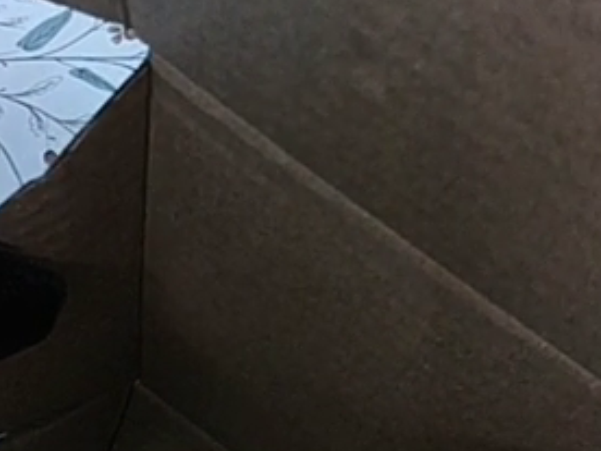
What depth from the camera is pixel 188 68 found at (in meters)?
0.10

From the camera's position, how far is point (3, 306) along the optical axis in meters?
0.11

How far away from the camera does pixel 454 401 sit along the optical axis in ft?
0.33

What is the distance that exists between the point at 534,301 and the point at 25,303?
2.99 inches

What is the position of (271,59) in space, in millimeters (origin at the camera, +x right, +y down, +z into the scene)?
(-4, -19, 86)

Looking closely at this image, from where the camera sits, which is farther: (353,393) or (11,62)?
(11,62)

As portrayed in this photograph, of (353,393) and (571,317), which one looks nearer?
(571,317)

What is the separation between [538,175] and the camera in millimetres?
68

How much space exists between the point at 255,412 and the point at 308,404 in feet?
0.07

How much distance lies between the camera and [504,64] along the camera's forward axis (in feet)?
0.21

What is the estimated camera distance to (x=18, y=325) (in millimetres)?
112

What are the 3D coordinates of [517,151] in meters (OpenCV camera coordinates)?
(0.021, -0.007, 0.068)

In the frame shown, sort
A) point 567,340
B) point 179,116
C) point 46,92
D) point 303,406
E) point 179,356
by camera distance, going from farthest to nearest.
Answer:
point 46,92 > point 179,356 > point 303,406 > point 179,116 > point 567,340

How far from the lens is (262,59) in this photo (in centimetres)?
8.7

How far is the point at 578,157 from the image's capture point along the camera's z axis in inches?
2.51

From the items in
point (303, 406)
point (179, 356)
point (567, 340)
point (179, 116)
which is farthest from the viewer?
point (179, 356)

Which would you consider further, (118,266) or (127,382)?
(127,382)

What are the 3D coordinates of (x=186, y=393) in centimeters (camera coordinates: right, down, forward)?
(-2.6, 3.8, 16.4)

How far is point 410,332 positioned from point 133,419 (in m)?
0.10

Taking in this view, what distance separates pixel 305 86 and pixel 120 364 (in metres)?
0.10

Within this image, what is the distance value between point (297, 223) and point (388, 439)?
0.04 metres

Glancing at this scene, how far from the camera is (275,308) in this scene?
119mm
